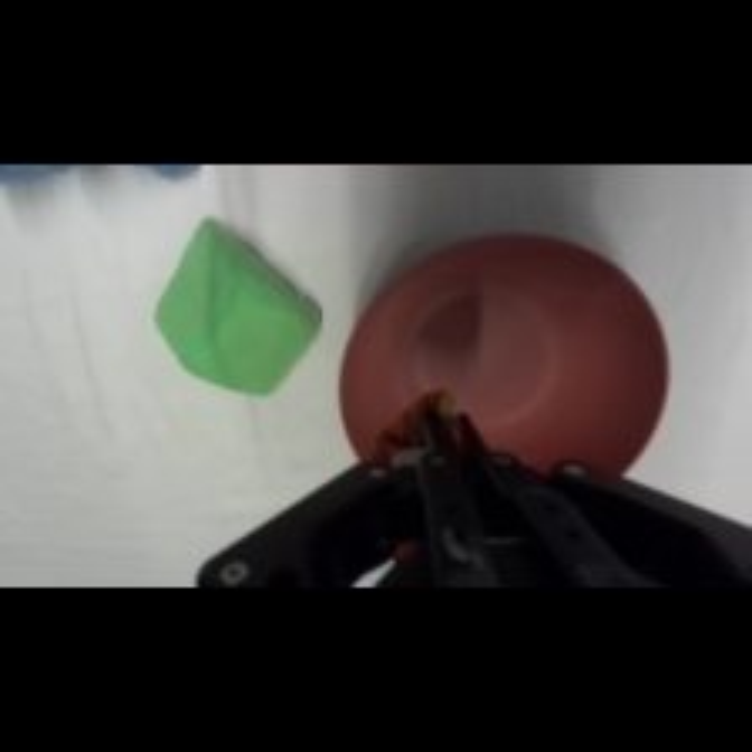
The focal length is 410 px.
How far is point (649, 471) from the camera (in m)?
0.29
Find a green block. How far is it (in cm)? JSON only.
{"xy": [229, 320], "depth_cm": 23.6}
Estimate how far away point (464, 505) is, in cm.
9.1
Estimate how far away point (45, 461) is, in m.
0.35
